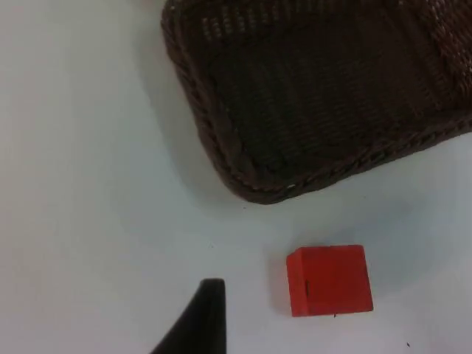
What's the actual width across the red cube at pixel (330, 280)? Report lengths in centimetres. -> Around 6.4 cm.
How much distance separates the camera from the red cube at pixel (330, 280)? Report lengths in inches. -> Around 13.0 in.
